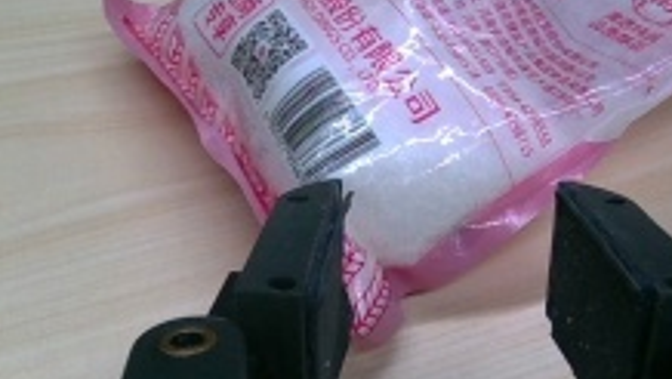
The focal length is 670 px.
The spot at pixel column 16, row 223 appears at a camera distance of 20.2 centimeters.
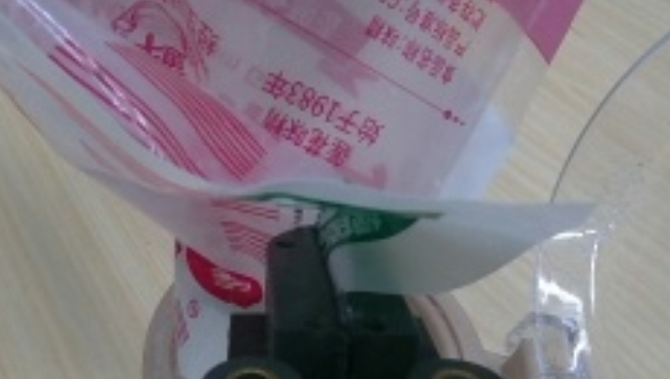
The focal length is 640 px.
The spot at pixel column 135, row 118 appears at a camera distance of 10.9 centimeters.
